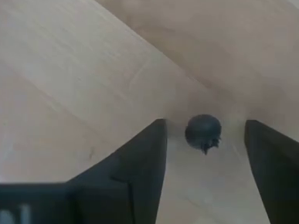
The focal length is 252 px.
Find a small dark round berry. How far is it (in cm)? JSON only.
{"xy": [203, 132], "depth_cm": 10.0}
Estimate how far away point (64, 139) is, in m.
0.113
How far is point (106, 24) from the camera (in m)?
0.104
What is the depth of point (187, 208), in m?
0.115
